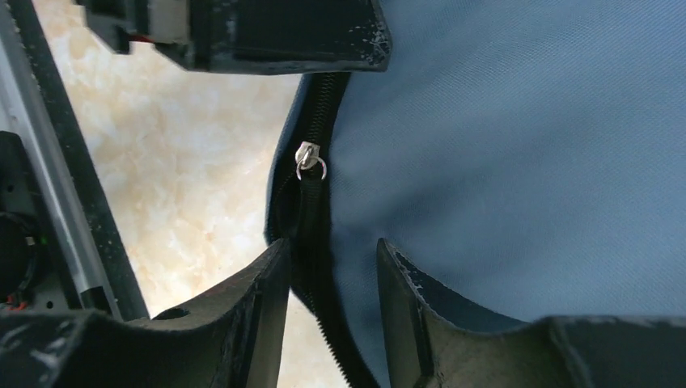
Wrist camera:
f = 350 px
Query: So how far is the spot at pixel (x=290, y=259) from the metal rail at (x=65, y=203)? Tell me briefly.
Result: Estimated: 25.7 centimeters.
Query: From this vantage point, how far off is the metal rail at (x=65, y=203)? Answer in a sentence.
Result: It's about 28.6 centimeters away.
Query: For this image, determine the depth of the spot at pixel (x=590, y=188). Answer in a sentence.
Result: Its depth is about 13.0 centimeters.
